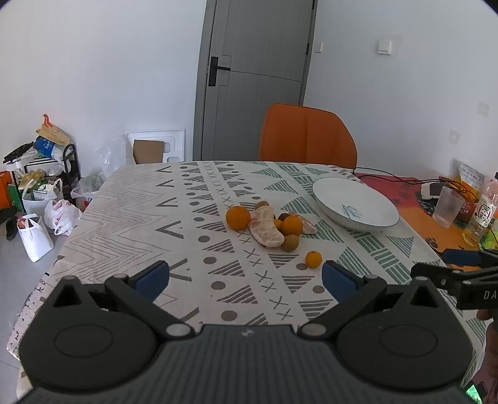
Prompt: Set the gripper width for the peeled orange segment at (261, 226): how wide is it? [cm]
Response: 3.9 centimeters.

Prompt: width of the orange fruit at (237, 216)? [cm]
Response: 4.0 centimeters.

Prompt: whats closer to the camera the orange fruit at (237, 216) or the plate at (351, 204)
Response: The orange fruit.

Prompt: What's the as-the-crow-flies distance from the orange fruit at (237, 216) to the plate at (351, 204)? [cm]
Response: 29.0 centimeters.

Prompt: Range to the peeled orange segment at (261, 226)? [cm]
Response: 36.7 centimeters.

